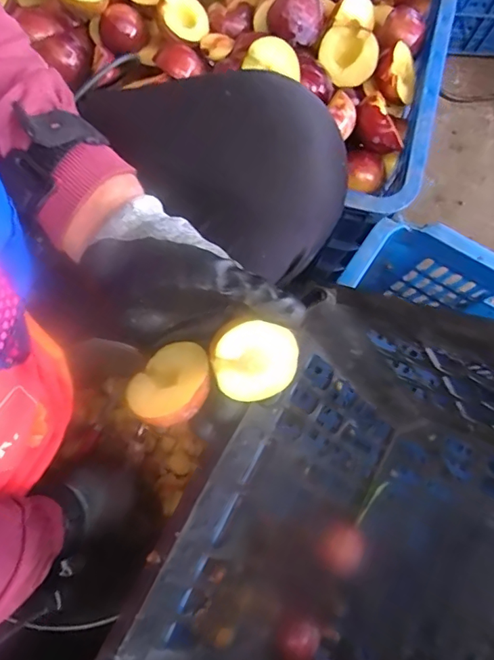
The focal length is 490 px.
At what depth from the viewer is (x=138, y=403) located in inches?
11.12

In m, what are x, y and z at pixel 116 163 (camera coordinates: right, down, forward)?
(-0.080, -0.102, 0.300)

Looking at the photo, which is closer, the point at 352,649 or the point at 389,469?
the point at 352,649

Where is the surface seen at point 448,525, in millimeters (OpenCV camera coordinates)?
(208, 202, 505)

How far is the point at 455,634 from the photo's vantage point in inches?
17.90

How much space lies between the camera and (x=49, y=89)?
29.1 cm

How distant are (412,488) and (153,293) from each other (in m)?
0.395

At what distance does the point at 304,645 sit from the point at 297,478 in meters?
0.163

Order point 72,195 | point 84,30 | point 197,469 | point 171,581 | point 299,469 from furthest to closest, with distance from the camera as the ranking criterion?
point 197,469 → point 84,30 → point 299,469 → point 171,581 → point 72,195

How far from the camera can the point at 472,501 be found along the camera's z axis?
0.503 m

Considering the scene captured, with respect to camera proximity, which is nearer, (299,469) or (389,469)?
(299,469)

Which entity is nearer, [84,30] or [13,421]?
[13,421]

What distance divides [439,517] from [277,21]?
0.528m

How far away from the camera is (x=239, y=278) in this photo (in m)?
0.267

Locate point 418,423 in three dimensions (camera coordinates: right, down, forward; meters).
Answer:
(0.192, 0.105, 0.548)

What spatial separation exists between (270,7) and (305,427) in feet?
1.331

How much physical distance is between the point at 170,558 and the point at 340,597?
0.228 meters

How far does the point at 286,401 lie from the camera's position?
0.400 meters

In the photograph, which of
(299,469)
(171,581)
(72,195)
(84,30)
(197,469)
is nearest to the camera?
(72,195)

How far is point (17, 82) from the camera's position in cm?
27.9

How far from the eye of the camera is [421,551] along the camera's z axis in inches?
19.85

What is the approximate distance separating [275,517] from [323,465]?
2.80 inches

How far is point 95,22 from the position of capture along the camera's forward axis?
1.597ft
